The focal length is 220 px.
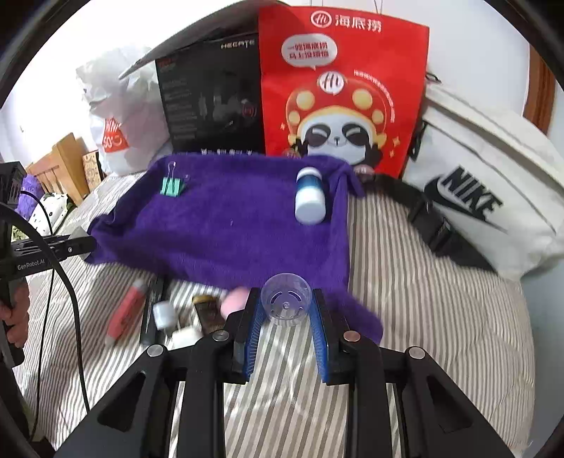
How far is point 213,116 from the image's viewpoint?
320mm

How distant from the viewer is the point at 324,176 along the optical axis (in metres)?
0.30

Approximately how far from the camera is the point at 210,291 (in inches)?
8.14

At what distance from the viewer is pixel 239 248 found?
0.783 feet

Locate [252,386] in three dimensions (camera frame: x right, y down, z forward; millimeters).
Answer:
(-28, 122, 147)

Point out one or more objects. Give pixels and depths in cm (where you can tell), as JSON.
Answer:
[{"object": "white Nike bag", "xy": [486, 190]}, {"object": "dark lighter", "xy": [208, 312], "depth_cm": 18.1}, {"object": "teal binder clip", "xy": [173, 185], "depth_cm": 30.5}, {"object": "red panda bag", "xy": [342, 92], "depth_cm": 23.6}, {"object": "blue-and-white bottle", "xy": [309, 199], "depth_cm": 24.1}, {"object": "red tube", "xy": [127, 312], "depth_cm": 17.5}]

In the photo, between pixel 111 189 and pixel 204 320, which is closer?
pixel 204 320

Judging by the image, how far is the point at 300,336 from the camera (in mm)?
176

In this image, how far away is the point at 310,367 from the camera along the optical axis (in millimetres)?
158

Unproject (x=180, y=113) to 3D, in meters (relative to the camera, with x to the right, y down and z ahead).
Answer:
(-0.199, -0.235, 0.321)

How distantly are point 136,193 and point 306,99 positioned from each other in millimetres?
301

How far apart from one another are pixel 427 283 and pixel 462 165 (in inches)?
6.43

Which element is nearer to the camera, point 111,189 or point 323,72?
point 323,72

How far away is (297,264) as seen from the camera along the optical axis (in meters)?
0.22

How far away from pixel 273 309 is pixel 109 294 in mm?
233

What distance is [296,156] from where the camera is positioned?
32.3cm

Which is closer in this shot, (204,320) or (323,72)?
(204,320)

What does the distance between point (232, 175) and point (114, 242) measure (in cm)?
20.8
